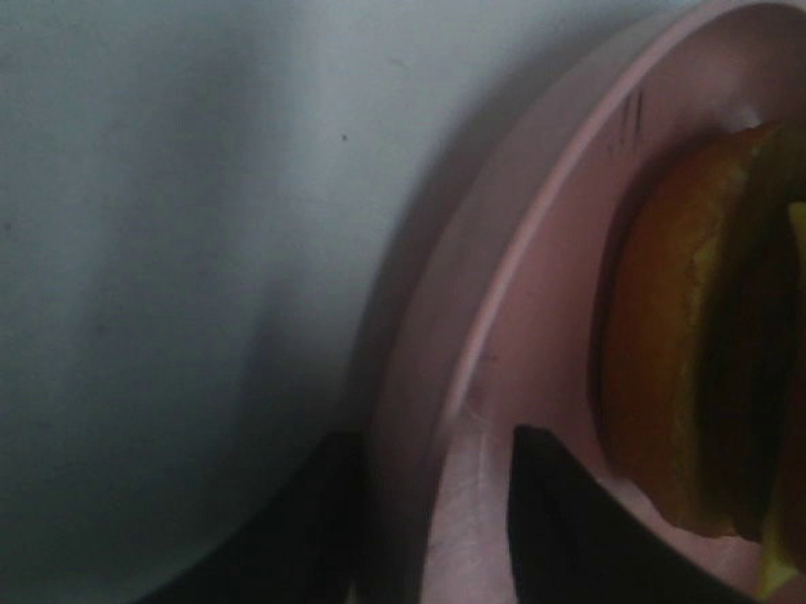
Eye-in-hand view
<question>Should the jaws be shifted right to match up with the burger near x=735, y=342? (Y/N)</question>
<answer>Y</answer>
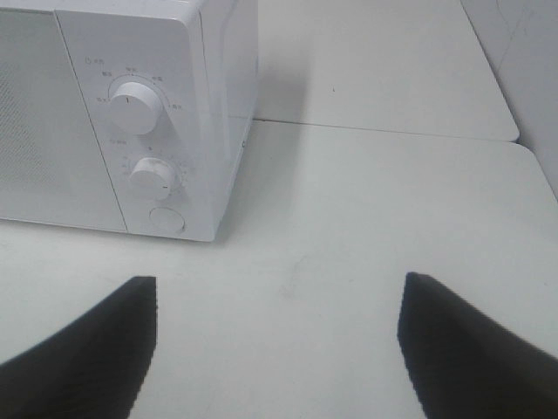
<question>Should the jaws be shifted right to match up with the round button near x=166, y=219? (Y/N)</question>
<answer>N</answer>
